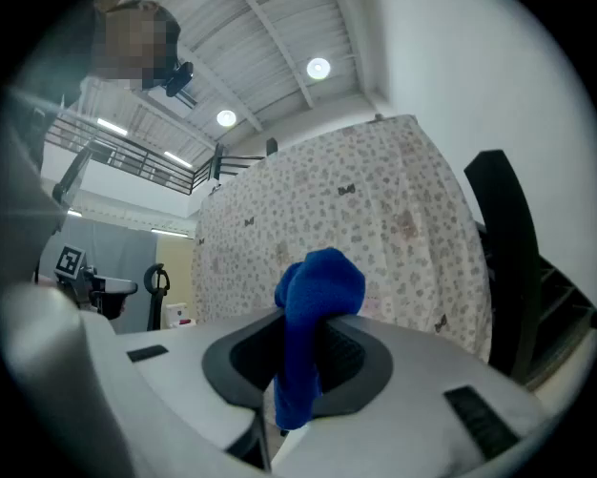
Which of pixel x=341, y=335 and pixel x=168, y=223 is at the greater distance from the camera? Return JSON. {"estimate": "pixel x=168, y=223"}
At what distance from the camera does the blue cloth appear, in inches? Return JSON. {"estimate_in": 2.8}
